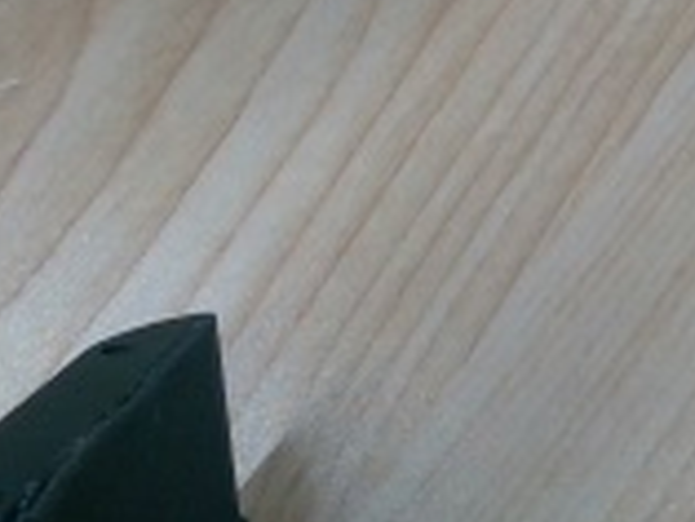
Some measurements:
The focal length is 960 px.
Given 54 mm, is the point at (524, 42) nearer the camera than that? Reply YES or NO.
NO
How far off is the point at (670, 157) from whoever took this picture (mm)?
Close to 120 mm.
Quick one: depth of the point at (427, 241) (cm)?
That's 11.9 cm.
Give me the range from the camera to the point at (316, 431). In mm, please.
About 108 mm.
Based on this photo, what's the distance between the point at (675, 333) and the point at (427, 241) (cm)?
Somewhere around 3.2 cm.
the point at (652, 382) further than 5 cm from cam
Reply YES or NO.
YES
